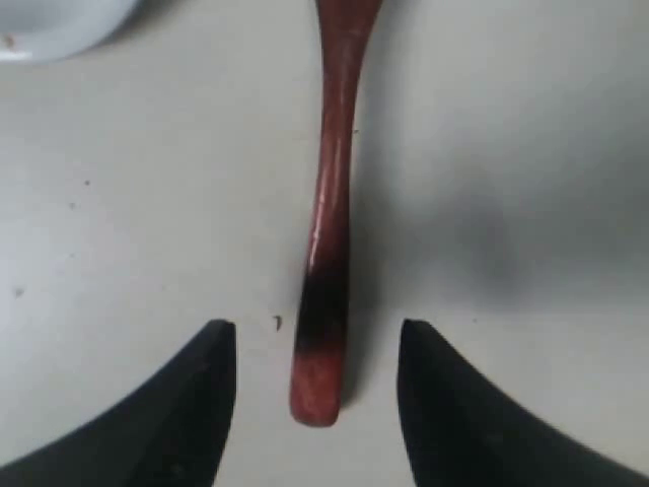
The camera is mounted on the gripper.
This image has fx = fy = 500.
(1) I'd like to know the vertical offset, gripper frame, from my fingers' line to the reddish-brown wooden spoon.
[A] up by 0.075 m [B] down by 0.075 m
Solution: A
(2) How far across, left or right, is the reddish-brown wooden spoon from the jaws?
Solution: Right by 0.007 m
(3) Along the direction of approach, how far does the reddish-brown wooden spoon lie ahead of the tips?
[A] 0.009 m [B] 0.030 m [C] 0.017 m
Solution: B
